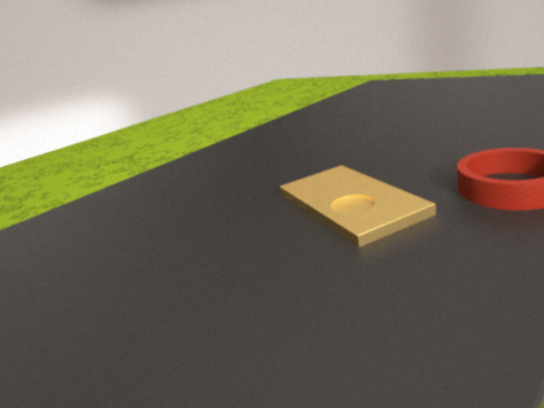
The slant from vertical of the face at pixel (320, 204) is 89 degrees.
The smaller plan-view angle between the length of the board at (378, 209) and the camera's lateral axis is 65 degrees.
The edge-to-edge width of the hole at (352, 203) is 4.1 centimeters.
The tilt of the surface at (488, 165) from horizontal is 90 degrees.
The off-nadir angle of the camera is 66 degrees.
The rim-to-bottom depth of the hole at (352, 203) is 0.3 centimeters.
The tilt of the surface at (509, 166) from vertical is 0 degrees.
